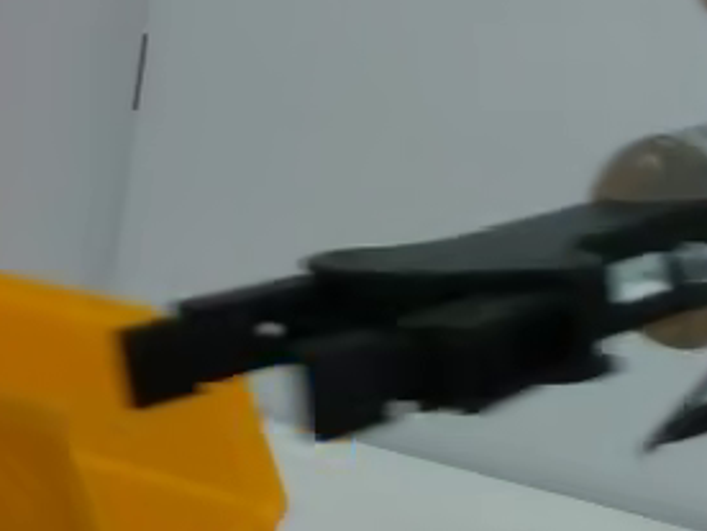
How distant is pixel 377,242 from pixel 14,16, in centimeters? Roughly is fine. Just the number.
24

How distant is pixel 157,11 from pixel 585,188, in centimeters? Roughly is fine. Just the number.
26

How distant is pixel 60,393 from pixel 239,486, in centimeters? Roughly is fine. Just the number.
8

